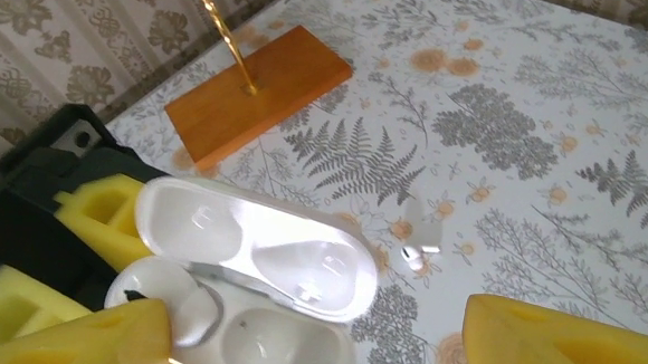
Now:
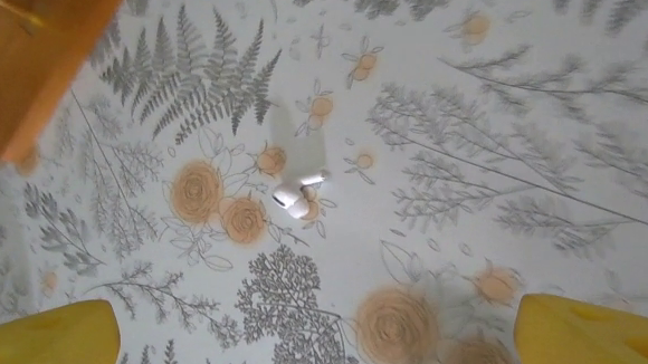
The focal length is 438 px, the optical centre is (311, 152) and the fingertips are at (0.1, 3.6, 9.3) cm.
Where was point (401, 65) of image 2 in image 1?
[505, 201]
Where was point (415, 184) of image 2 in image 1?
[499, 273]
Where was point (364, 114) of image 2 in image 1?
[474, 222]
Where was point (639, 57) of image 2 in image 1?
out of view
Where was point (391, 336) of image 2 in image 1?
out of view
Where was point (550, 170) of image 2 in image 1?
[590, 291]
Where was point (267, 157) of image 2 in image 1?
[399, 227]
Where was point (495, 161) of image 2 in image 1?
[555, 275]
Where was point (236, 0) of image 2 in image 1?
[400, 127]
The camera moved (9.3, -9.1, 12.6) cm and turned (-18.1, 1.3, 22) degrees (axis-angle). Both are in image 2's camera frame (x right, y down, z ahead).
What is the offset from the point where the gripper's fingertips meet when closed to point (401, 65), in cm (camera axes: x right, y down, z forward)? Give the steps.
Same point in image 1: (505, 201)
Lens distortion: small
Corrected for the turn = (505, 201) rotated by (18.1, -1.3, -22) degrees = (479, -13)
Shift in x = 479 - 401 = 78 px
Pixels from centre = 479 - 311 = 168 px
Depth = (focal length * move right - pixels from centre * move ahead) / shift = (438 * 9.3 - 168 * 12.6) / 78 = (4073.4 - 2116.8) / 78 = 1956.6 / 78 = 25.1 cm
Right of the camera = (x - centre x) * depth / focal length = (401 - 311) * 25.1 / 438 = 5.2 cm
Down from the camera = (y - centre y) * depth / focal length = (65 - 152) * 25.1 / 438 = -5.0 cm
Offset = (right, down, depth) - fingertips = (5.2, -5.0, 25.1) - (0.1, 3.6, 9.3) = (5.1, -8.6, 15.8) cm
Between the fingers? no
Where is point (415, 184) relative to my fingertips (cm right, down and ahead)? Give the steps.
Same point in image 1: (499, 273)
Lens distortion: small
Corrected for the turn = (499, 273) rotated by (18.1, -1.3, -22) degrees = (490, 59)
Shift in y = 59 - 184 = -125 px
Pixels from centre = 59 - 152 = -93 px
Depth = (focal length * move down - pixels from centre * move ahead) / shift = (438 * (-9.1) - (-93) * 12.6) / (-125) = (-3985.8 - (-1171.8)) / (-125) = -2814 / (-125) = 22.5 cm
Right of the camera = (x - centre x) * depth / focal length = (415 - 311) * 22.5 / 438 = 5.3 cm
Down from the camera = (y - centre y) * depth / focal length = (184 - 152) * 22.5 / 438 = 1.6 cm
Offset = (right, down, depth) - fingertips = (5.3, 1.6, 22.5) - (0.1, 3.6, 9.3) = (5.2, -2.0, 13.2) cm
Between the fingers? no
